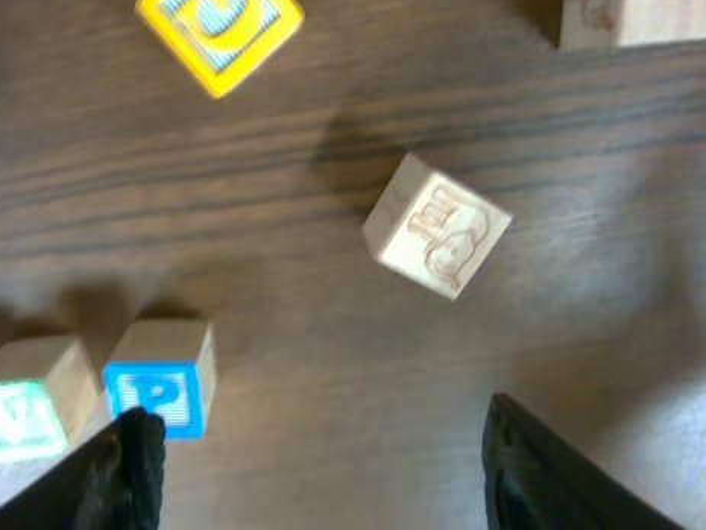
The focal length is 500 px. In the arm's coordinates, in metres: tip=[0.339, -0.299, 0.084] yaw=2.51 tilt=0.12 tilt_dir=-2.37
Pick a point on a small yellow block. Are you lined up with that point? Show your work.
Small yellow block: at (222, 23)
Spot straight below the gripper: (298, 268)
Gap right in the picture ~ -0.020 m
Gap up in the picture ~ 0.078 m
Picture right, in the arm's axes = (cos(yaw), sin(yaw)) = (cos(2.51), sin(2.51)) = (-0.807, 0.590)
Picture up, in the arm's axes = (-sin(yaw), cos(yaw)) = (-0.590, -0.807)
Move = gap right * picture right + gap up * picture up = -0.020 * (-0.807, 0.590) + 0.078 * (-0.590, -0.807) = (-0.030, -0.075) m
Target = tip + move = (0.339, -0.299) + (-0.030, -0.075) = (0.309, -0.374) m
Length of the move = sqrt((-0.030)**2 + (-0.075)**2) = 0.081 m
Lined up (within 0.02 m)? 0.081 >= 0.02, so no
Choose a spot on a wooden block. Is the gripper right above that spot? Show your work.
Wooden block: at (434, 227)
Spot straight below the gripper: (298, 268)
Gap right in the picture ~ 0.040 m
Gap up in the picture ~ 0.025 m
Picture right, in the arm's axes = (cos(yaw), sin(yaw)) = (cos(2.51), sin(2.51)) = (-0.807, 0.590)
Picture up, in the arm's axes = (-sin(yaw), cos(yaw)) = (-0.590, -0.807)
Move = gap right * picture right + gap up * picture up = 0.040 * (-0.807, 0.590) + 0.025 * (-0.590, -0.807) = (-0.047, 0.003) m
Target = tip + move = (0.339, -0.299) + (-0.047, 0.003) = (0.292, -0.296) m
Length of the move = sqrt((-0.047)**2 + 0.003**2) = 0.047 m
Lined up (within 0.02 m)? 0.047 >= 0.02, so no
